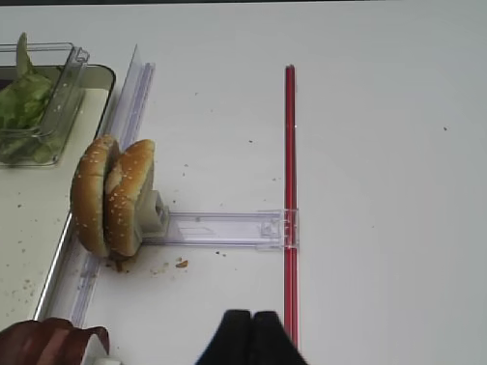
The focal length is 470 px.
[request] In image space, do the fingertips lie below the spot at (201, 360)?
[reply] No.
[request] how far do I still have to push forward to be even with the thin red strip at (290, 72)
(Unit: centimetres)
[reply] 44.1 centimetres more.
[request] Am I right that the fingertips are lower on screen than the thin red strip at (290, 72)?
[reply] Yes.
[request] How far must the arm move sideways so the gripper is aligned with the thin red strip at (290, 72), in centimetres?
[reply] 4.5 centimetres to the right, more or less.
